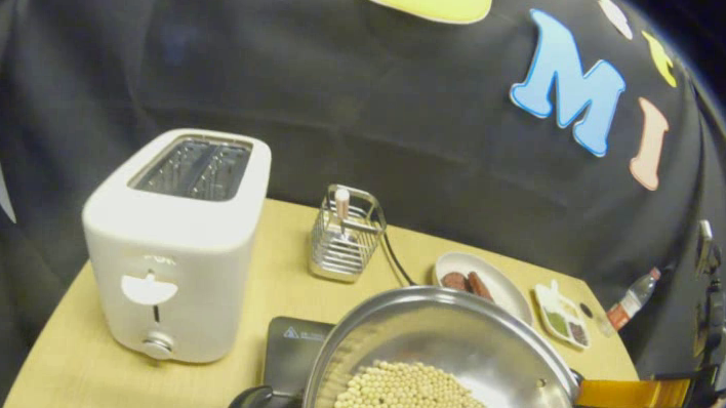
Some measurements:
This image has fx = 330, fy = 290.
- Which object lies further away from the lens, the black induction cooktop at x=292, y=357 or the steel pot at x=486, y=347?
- The steel pot.
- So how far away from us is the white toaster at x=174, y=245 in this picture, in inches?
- Roughly 6.9 in.
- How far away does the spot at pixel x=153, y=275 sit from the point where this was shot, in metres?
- Roughly 0.179 m.
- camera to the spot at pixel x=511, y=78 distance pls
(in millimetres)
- Roughly 556 mm.
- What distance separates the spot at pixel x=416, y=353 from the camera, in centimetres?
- Roughly 27.4 cm.
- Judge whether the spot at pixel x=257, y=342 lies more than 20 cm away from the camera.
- Yes.
